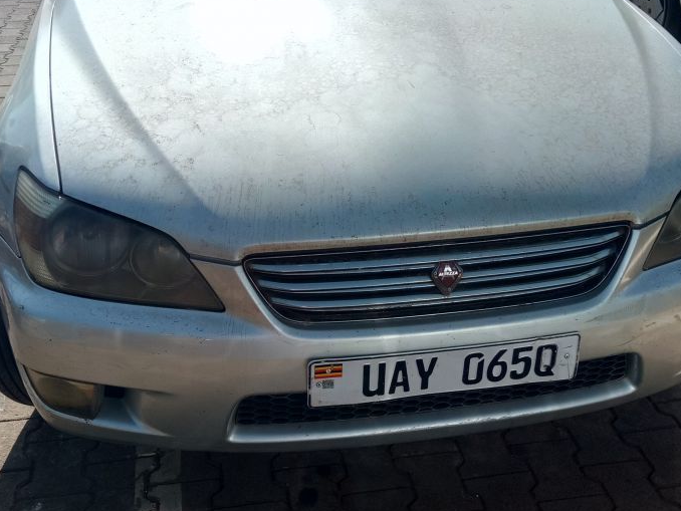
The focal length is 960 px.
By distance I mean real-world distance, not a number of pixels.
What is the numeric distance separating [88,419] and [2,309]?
33 centimetres

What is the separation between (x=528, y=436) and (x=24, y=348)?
56.5 inches

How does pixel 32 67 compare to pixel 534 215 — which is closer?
pixel 534 215

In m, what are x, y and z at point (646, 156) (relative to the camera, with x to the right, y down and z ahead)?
(0.71, -0.23, 2.21)

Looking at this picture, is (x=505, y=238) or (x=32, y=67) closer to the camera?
(x=505, y=238)

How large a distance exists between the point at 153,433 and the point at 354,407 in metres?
0.44

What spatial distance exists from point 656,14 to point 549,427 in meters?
3.76

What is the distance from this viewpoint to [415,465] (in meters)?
2.64

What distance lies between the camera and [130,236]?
6.67ft

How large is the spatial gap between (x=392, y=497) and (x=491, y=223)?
2.87ft

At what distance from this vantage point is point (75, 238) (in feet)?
6.72

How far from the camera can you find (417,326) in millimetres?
2039

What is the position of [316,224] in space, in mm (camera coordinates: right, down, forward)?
(-49, -65, 2004)

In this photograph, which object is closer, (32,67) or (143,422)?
(143,422)

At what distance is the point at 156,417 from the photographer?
2.08 metres

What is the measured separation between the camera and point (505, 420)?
219 cm

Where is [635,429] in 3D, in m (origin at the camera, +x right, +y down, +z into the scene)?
(0.85, 0.50, 2.77)

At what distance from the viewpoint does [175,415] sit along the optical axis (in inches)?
81.3

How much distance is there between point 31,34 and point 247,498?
1495 mm

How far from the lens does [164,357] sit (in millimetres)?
1981

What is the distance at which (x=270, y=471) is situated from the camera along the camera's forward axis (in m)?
2.62
